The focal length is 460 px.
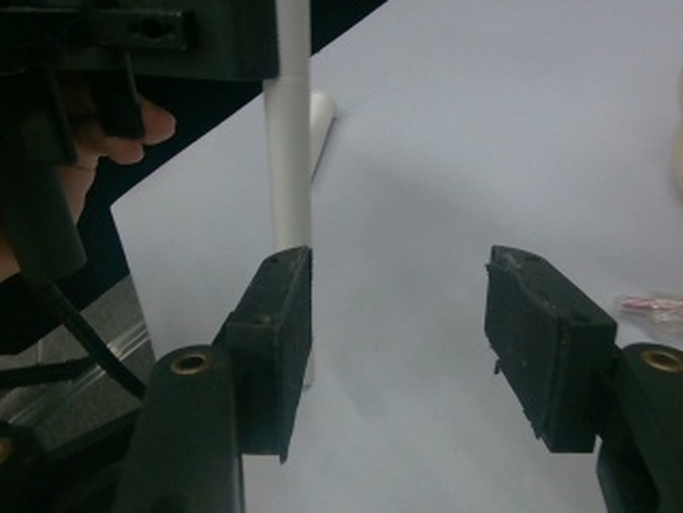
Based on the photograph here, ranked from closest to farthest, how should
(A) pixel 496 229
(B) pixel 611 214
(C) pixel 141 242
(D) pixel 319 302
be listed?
(B) pixel 611 214
(A) pixel 496 229
(D) pixel 319 302
(C) pixel 141 242

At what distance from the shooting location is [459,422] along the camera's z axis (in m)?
0.18

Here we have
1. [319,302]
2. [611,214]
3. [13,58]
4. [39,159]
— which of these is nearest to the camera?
[13,58]

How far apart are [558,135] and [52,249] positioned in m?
0.25

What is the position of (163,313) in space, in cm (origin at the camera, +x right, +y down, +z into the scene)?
(-11.6, 3.7, 30.6)

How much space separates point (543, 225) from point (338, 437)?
13.7 centimetres

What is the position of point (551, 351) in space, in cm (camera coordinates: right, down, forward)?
(3.5, 1.6, 7.5)

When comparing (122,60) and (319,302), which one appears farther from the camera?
(319,302)

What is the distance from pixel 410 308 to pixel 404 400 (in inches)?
1.81

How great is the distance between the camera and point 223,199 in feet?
1.18

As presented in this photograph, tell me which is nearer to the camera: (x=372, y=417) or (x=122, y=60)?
(x=122, y=60)

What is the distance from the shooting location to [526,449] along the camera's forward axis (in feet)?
0.54

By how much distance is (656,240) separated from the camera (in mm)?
191

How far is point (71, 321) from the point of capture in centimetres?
26.8

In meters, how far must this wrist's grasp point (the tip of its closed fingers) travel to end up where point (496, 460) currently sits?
0.10

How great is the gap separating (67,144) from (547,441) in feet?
0.51

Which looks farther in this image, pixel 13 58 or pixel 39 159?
pixel 39 159

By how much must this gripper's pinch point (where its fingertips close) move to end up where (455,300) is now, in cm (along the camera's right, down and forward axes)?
(4.0, 1.2, 10.4)

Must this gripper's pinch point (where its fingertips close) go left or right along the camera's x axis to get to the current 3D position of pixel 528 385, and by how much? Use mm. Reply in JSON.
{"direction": "right", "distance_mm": 21}

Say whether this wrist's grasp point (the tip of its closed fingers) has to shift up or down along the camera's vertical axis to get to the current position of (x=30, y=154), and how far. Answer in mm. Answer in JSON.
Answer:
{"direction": "up", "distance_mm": 41}

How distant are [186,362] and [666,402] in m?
0.07

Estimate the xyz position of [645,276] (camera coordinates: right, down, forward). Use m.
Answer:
(0.124, 0.008, 0.183)

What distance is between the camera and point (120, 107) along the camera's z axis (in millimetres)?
168

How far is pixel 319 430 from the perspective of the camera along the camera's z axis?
205 millimetres

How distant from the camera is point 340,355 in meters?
0.23

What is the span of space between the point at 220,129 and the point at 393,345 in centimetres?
31.0

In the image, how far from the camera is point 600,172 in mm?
225
